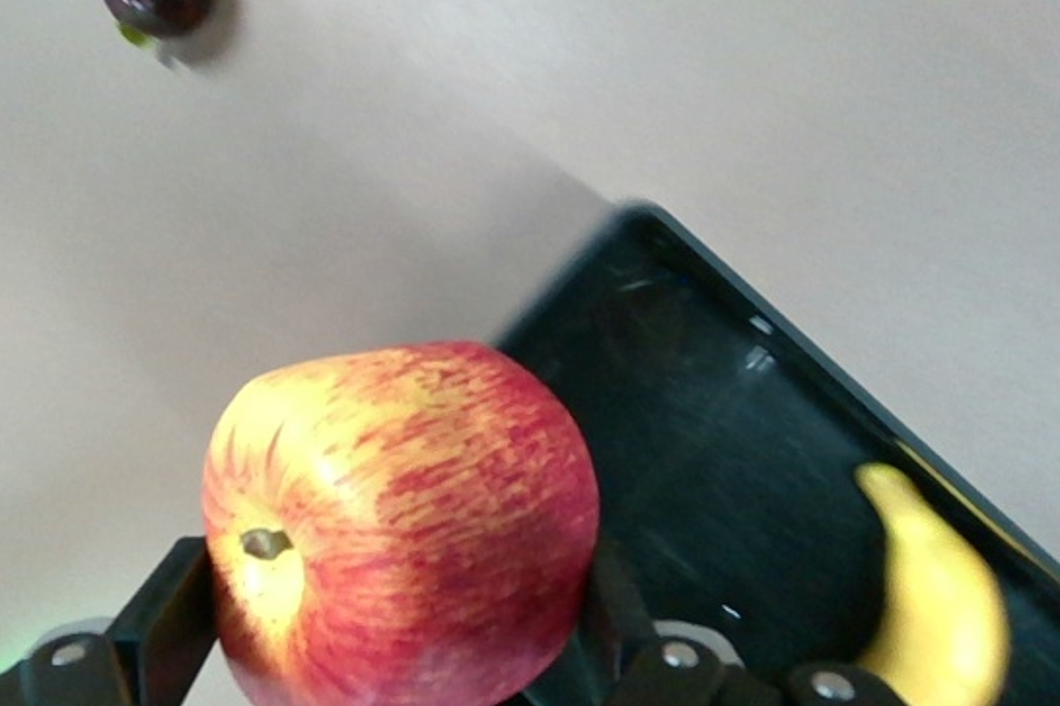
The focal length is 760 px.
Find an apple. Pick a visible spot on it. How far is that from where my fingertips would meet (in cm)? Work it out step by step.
Where the fingertips would meet: pixel (396, 593), depth ≈ 16.4 cm
Apple: pixel (399, 592), depth ≈ 11.4 cm
Ahead = object depth − fingertip depth = 11.4 − 16.4 = -5.0 cm
Right of the fingertips ≈ 0.4 cm
Down from the fingertips ≈ -1.9 cm
Straight-line distance = √(ahead² + right² + down²) = √((-5.0)² + 0.4² + (-1.9)²) = 5.4 cm
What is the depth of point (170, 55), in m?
0.449
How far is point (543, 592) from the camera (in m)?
0.126
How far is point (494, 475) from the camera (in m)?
0.124
